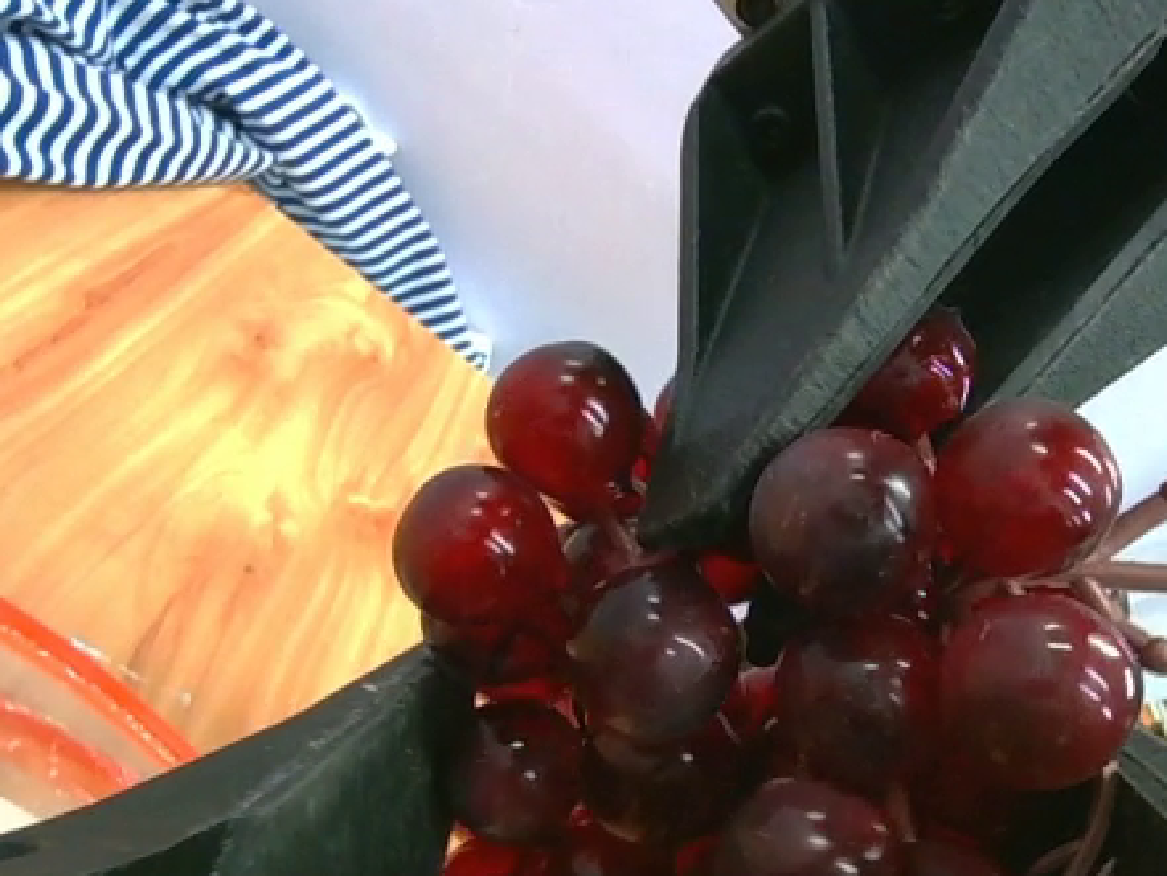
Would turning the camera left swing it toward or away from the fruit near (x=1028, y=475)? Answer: Away from.
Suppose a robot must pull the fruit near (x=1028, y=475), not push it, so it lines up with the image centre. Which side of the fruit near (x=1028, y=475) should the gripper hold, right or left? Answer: Left.
